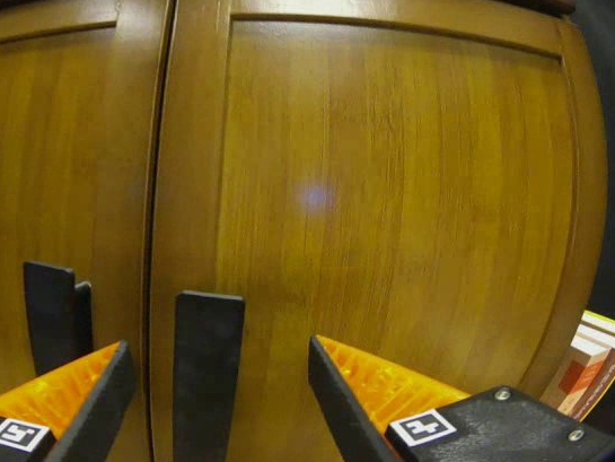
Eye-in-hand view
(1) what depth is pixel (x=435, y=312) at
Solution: 20.0 centimetres.
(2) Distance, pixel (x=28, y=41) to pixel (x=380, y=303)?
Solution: 30.5 centimetres.
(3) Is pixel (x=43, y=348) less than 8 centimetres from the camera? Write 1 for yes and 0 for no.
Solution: 0
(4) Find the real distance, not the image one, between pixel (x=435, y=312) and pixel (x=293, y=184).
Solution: 11.8 centimetres.
